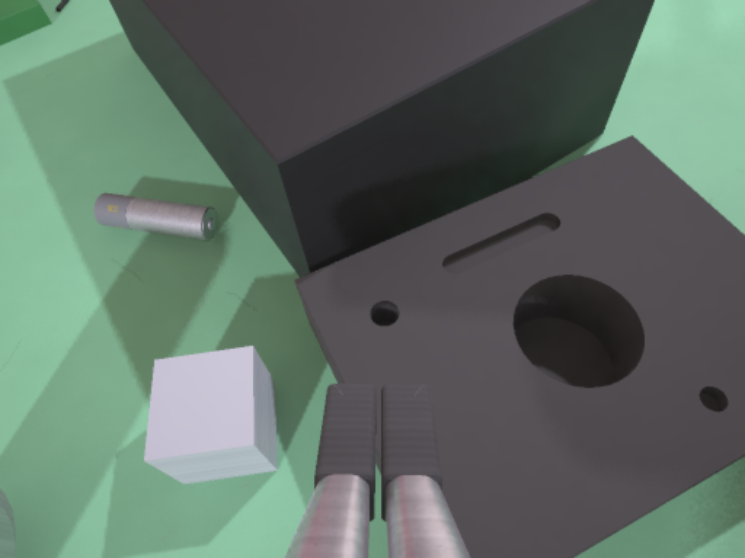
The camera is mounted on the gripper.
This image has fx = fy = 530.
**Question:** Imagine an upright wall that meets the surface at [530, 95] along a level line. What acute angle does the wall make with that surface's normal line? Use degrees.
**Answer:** 90

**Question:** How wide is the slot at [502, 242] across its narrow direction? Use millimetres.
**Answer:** 8

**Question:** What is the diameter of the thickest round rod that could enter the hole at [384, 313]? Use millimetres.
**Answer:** 9

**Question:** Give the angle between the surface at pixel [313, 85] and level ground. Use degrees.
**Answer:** 0

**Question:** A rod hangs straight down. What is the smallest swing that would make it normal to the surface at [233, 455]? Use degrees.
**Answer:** 89

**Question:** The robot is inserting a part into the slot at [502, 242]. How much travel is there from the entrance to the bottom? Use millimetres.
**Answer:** 4

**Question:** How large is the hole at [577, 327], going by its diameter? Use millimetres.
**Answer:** 38

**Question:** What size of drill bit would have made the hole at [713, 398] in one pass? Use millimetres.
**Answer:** 7

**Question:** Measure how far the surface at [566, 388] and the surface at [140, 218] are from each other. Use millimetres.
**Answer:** 177

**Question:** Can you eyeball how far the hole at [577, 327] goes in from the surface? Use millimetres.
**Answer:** 29

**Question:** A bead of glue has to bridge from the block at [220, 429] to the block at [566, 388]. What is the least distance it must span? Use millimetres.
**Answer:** 20

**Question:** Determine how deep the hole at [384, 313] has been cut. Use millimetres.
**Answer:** 14

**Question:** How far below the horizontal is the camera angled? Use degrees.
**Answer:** 57

